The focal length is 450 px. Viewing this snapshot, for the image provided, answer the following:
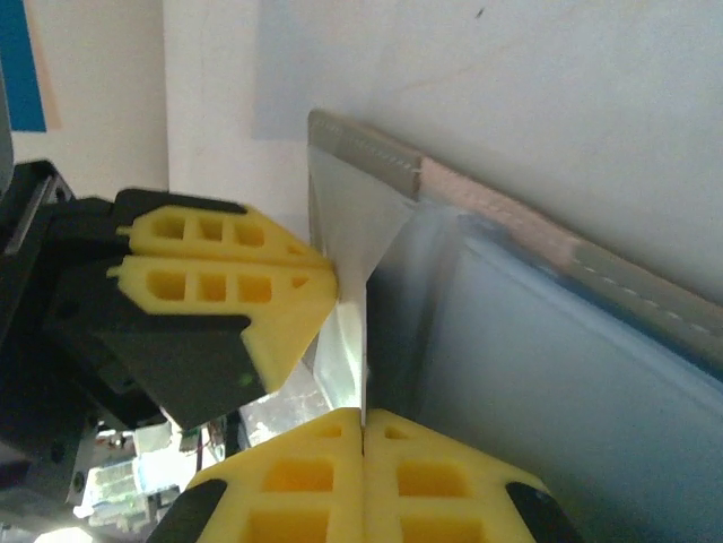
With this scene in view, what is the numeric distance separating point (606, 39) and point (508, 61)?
0.77 inches

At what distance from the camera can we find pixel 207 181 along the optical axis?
1.158 ft

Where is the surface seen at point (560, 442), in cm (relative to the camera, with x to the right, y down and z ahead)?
(3.7, 3.1, 8.1)

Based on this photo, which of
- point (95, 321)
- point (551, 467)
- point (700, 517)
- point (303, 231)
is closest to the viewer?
point (700, 517)

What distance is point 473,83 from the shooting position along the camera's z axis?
9.4 centimetres

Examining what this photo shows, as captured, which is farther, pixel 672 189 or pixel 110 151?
pixel 110 151

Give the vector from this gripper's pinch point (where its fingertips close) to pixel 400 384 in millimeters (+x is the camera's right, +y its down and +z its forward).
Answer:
(10, -2, 32)

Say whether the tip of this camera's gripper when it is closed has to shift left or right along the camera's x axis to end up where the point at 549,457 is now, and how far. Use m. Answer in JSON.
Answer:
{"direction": "right", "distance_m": 0.035}

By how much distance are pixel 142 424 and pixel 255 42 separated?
0.177m

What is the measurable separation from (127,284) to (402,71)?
0.298ft

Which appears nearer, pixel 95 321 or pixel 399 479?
pixel 399 479

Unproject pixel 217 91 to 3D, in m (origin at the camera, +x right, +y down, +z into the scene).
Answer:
(-0.094, -0.119, 0.292)

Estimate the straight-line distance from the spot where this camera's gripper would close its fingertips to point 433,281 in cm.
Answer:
3.9

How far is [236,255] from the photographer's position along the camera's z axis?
136 mm

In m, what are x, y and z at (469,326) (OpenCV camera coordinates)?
(0.025, 0.012, 0.100)

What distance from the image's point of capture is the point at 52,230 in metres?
0.122

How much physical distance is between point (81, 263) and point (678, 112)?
0.141m

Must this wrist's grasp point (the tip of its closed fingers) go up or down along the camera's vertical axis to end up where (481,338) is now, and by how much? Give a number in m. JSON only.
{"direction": "up", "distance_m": 0.019}

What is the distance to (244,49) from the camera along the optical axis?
0.762 feet

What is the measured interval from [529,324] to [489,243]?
1.8 cm

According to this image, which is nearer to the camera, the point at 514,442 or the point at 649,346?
the point at 649,346

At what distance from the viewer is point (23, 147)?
1.705 feet

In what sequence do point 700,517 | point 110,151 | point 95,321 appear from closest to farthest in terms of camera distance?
point 700,517 < point 95,321 < point 110,151

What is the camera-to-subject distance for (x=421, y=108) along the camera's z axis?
0.110m

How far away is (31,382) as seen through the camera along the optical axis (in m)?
0.106

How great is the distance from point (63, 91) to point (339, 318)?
537 millimetres

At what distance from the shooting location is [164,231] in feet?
0.451
